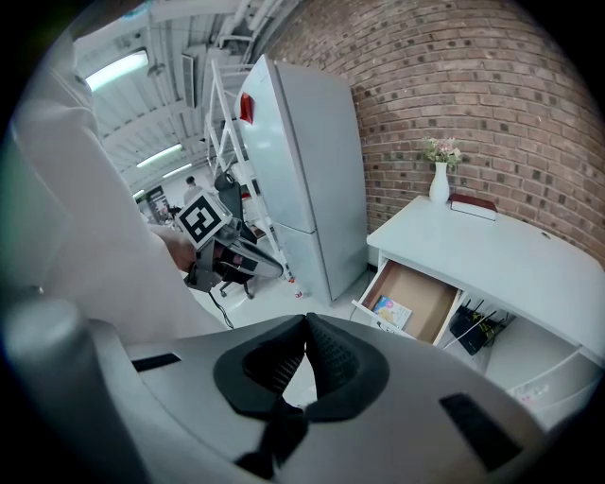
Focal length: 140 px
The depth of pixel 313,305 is 121.9 cm.
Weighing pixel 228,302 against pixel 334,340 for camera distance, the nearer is pixel 334,340.
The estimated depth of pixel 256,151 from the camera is 78.0 cm.
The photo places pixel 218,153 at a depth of 151.6 cm.
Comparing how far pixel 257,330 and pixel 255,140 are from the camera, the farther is pixel 255,140.
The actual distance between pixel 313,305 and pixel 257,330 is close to 126.5 cm.
